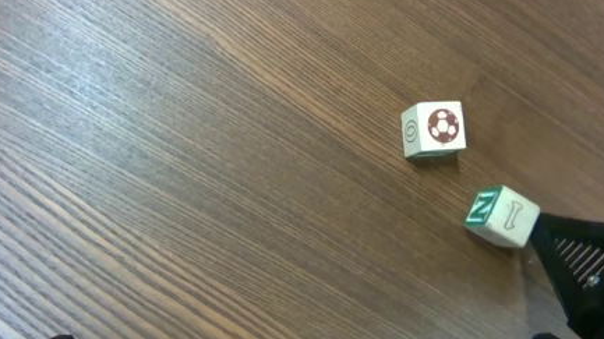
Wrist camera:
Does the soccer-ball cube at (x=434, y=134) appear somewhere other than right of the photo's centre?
no
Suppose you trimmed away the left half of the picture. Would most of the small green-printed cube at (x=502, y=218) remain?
yes
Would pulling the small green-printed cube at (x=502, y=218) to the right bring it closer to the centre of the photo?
no
